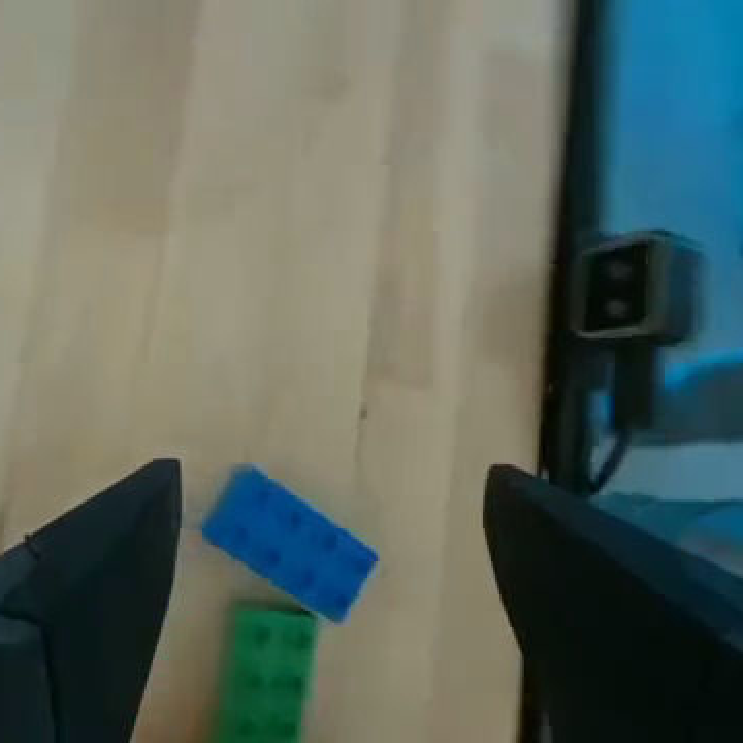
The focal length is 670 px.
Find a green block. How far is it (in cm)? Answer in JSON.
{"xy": [269, 665], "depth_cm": 25.8}
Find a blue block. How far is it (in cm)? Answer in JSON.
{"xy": [289, 541], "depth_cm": 26.7}
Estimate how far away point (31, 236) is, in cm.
27.1
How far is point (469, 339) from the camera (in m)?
0.34
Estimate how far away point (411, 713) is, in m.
0.30
